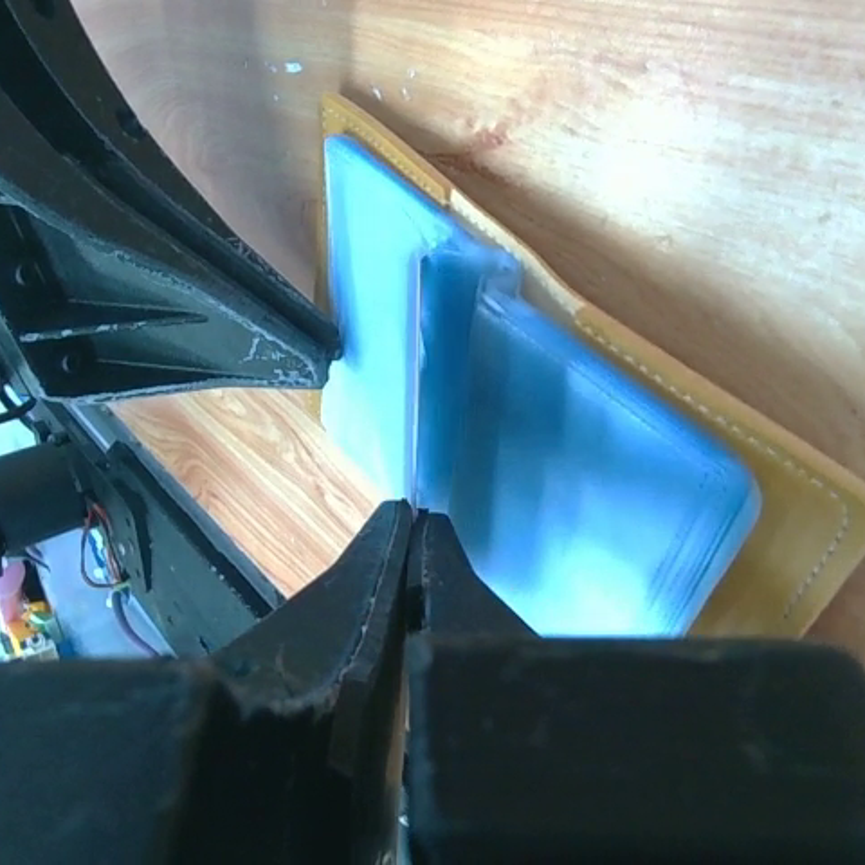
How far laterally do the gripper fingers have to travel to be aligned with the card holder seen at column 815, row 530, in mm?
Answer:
Right 66 mm.
